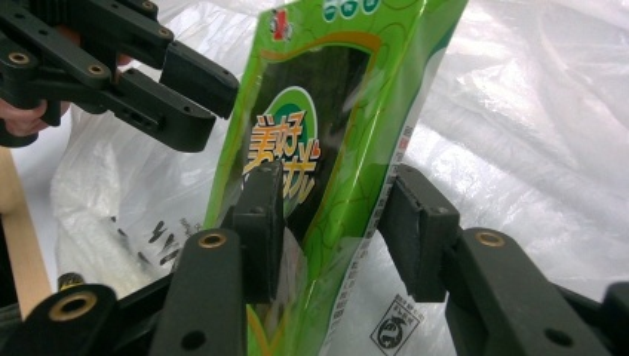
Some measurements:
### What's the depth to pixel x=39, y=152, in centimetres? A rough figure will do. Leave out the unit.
30

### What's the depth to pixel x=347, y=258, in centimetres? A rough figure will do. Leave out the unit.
8

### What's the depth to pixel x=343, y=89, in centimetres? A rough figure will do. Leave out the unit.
9

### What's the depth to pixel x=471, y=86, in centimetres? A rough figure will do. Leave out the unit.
18

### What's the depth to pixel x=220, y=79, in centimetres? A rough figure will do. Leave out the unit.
16

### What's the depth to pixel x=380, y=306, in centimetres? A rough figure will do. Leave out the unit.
14

